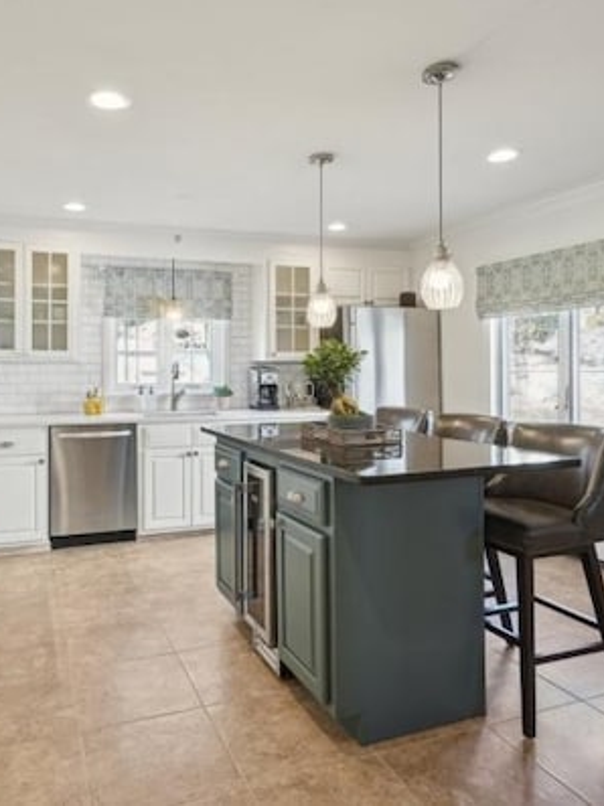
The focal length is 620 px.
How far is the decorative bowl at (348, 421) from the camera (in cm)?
259.0
